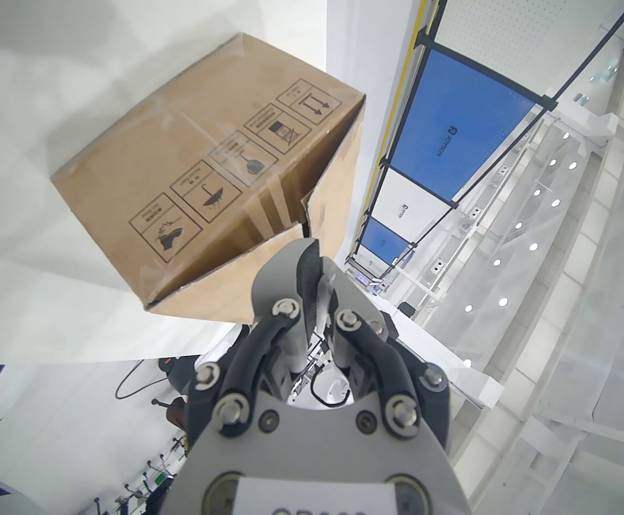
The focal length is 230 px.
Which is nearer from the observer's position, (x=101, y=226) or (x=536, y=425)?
(x=101, y=226)

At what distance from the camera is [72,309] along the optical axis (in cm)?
28.0

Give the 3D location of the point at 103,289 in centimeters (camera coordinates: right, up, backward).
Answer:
(-29.3, -4.4, -30.2)

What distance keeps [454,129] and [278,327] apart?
8.865ft

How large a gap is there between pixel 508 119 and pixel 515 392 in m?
4.494

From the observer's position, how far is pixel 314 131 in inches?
7.24

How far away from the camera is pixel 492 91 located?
5.543ft

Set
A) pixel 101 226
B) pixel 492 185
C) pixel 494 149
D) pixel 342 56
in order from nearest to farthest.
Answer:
pixel 101 226
pixel 342 56
pixel 494 149
pixel 492 185

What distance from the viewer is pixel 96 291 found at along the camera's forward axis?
0.968 feet

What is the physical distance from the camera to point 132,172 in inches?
7.08

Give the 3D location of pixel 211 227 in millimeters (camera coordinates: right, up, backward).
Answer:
(-75, 21, -161)

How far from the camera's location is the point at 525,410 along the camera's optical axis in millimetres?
3694

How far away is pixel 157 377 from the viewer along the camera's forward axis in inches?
80.77

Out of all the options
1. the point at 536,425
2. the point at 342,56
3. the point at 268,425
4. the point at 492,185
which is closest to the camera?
the point at 268,425

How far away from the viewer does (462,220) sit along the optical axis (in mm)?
5516

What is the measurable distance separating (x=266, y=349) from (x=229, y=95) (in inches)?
8.73

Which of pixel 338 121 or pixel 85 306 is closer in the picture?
pixel 338 121

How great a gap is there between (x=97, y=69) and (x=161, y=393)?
115.59 inches

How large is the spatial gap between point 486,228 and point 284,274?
714.6 centimetres

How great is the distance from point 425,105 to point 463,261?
482.1cm

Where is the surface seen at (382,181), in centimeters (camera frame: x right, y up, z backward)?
(92.8, 109.8, -336.0)

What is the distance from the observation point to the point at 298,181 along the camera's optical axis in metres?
0.200
